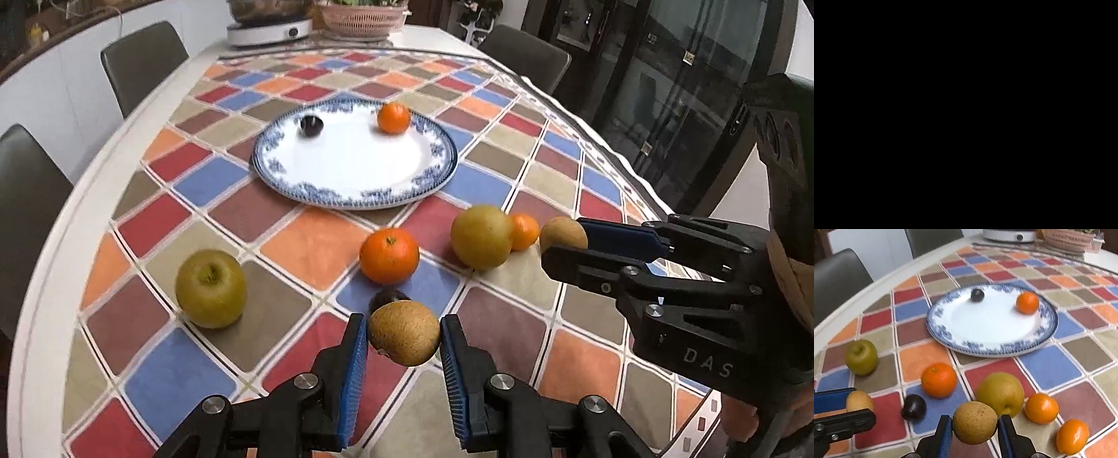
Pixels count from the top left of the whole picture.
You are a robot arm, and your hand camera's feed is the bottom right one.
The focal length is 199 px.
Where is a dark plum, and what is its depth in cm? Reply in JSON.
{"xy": [914, 407], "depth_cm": 19.2}
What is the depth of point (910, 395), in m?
0.200
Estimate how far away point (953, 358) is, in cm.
26.6
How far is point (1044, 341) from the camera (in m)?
0.259
